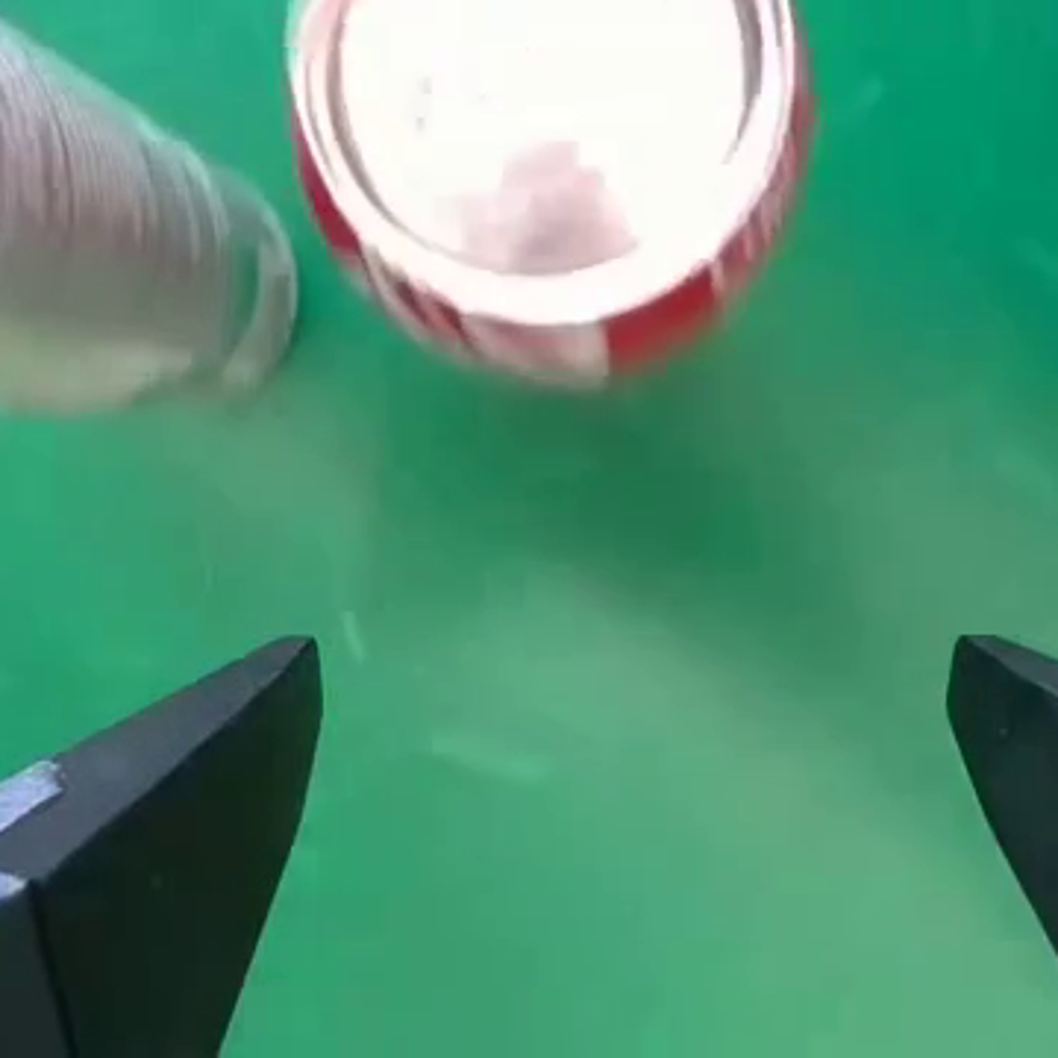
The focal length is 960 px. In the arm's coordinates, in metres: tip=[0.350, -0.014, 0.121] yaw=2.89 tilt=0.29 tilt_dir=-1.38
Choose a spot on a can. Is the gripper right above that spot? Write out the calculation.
Can: at (551, 145)
Where the gripper would land: (678, 561)
Gap right in the picture ≈ -0.014 m
Gap up in the picture ≈ 0.062 m
Picture right, in the arm's axes = (cos(yaw), sin(yaw)) = (cos(2.89), sin(2.89)) = (-0.969, 0.249)
Picture up, in the arm's axes = (-sin(yaw), cos(yaw)) = (-0.249, -0.969)
Move = gap right × picture right + gap up × picture up = -0.014 × (-0.969, 0.249) + 0.062 × (-0.249, -0.969) = (-0.002, -0.064) m
Target = tip + move = (0.350, -0.014) + (-0.002, -0.064) = (0.348, -0.078) m
Length of the move = √((-0.002)² + (-0.064)²) = 0.064 m
Lined up (within 0.02 m)? 0.064 ≥ 0.02, so no
